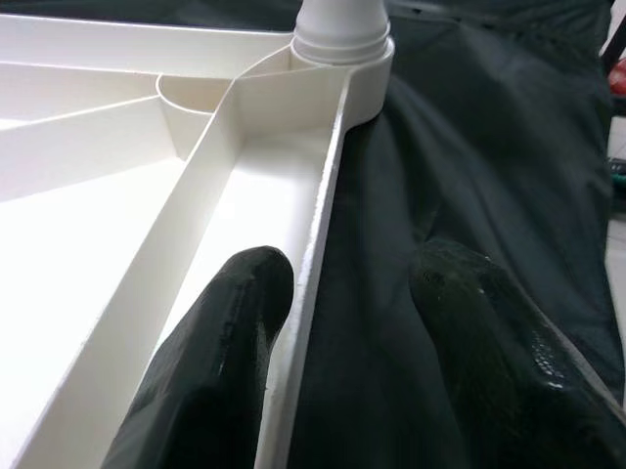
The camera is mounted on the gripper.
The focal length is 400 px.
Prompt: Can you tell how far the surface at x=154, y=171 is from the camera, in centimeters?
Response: Approximately 19.7 cm

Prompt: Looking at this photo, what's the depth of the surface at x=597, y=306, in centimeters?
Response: Approximately 15.7 cm

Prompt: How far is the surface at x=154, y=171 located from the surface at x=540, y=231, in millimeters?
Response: Approximately 186 mm

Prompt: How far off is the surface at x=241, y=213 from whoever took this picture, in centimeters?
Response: Approximately 17.4 cm

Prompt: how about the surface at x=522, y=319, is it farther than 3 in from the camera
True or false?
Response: False

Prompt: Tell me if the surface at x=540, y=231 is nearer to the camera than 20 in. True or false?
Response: True

